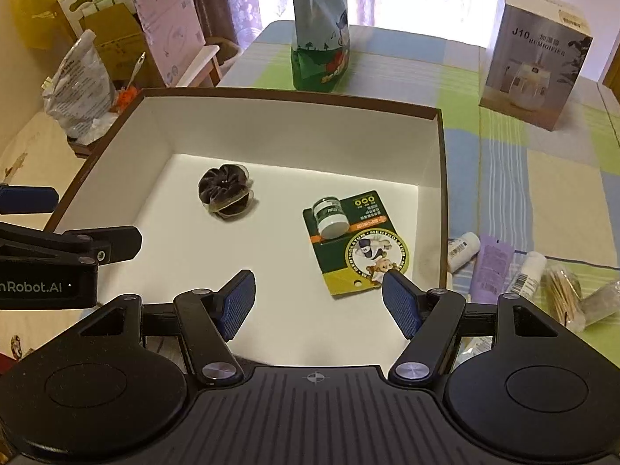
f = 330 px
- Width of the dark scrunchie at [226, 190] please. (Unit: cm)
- 6.0cm.
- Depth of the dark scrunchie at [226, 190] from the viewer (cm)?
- 35.0cm.
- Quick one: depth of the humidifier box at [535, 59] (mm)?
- 352mm.
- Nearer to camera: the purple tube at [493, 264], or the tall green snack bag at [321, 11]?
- The purple tube.
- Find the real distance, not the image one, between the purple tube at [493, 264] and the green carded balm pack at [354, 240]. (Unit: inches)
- 5.9in.
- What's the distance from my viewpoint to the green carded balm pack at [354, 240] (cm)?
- 34.2cm.
